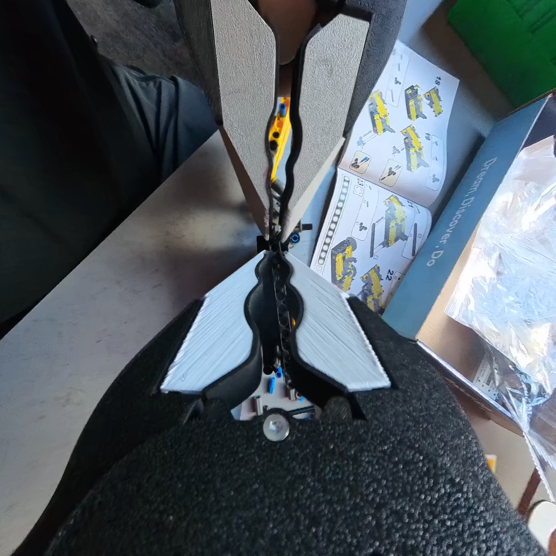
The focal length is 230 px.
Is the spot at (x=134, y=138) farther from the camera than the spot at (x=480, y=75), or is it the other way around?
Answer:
the spot at (x=480, y=75)
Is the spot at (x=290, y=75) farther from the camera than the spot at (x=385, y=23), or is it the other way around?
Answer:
the spot at (x=290, y=75)
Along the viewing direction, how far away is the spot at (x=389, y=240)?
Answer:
approximately 26.5cm
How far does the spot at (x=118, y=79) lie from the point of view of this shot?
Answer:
approximately 28.0cm
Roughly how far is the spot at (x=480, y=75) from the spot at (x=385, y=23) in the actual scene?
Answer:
approximately 36.6cm
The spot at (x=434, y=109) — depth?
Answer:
approximately 29.4cm
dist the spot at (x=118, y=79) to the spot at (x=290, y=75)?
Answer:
approximately 27.5cm
